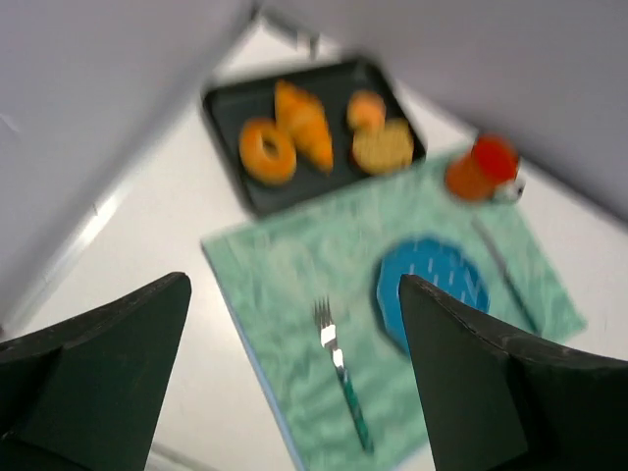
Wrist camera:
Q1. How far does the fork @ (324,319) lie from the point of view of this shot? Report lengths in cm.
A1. ~54.3 cm

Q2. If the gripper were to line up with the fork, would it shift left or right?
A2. Right

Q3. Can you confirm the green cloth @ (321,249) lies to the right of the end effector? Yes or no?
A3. Yes

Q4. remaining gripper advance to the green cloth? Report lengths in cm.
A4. ~26.9 cm

